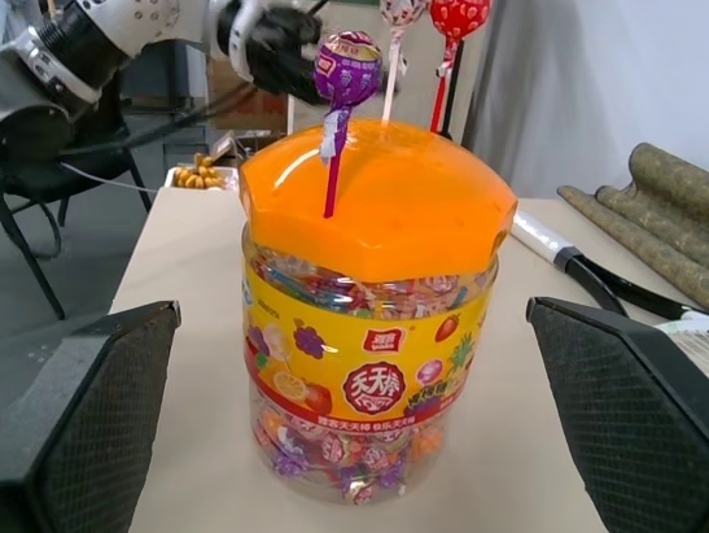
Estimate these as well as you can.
Distance from camera: which is greater, pixel x=353, y=66 or pixel x=298, y=507? Tell me briefly.
Answer:
Pixel x=298, y=507, by depth.
Figure out the depth difference between pixel x=353, y=458 and the closer pixel x=570, y=436
Answer in a sentence.
Answer:
That's about 0.214 m.
Are the camera and pixel x=570, y=414 less than 0.04 m apart?
Answer:
Nope
Pixel x=344, y=130 is how far from the camera? Tell me briefly.
Answer:
0.209 m or so.
Measure pixel x=353, y=66 to pixel x=570, y=436, straight line. Answer in a sentence.
Answer:
They're about 0.151 m apart.
Is it more than 0.7 m from the camera to pixel x=424, y=135?
Answer:
Nope
Please estimate how far pixel x=353, y=458 lies from pixel x=344, y=130. Tell me briefly.
Answer:
About 0.195 m, straight-line.
Give the 3D distance separating pixel x=570, y=414 and pixel x=298, y=507. Tell me briefly.
Answer:
roughly 0.274 m
